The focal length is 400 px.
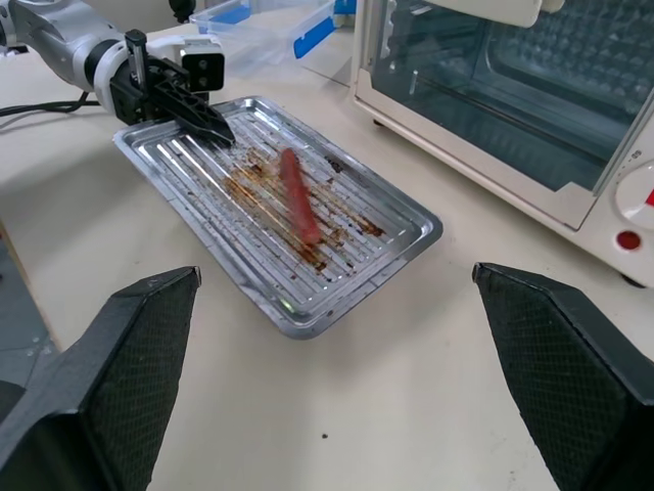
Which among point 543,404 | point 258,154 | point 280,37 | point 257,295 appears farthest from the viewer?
point 280,37

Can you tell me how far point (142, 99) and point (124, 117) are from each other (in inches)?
1.37

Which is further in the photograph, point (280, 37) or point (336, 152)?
point (280, 37)

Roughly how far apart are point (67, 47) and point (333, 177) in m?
0.247

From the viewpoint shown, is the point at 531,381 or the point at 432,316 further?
the point at 432,316

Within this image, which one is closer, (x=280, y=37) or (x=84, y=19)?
(x=84, y=19)

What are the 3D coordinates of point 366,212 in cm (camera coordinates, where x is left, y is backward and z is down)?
(-3.4, -30.4, -2.5)

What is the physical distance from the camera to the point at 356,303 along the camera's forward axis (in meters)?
0.235

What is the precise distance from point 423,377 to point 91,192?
0.327 m

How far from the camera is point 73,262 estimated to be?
1.001 ft

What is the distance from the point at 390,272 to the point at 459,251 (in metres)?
0.097

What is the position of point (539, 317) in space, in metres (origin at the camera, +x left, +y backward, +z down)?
(-0.041, -0.076, 0.014)

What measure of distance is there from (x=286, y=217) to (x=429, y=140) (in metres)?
0.174

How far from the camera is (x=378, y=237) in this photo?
0.284 metres

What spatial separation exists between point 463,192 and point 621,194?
138mm

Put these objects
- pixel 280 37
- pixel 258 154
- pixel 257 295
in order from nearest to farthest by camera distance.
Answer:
pixel 257 295, pixel 258 154, pixel 280 37

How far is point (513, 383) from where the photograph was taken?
8.5 cm

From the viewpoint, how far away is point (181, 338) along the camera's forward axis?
91mm

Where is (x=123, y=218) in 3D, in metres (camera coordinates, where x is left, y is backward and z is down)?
(0.172, -0.347, -0.023)

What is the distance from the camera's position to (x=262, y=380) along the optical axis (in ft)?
0.795

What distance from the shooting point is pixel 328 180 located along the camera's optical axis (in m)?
0.326

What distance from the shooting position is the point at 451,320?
10.74 inches

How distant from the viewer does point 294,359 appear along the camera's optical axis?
0.254 metres
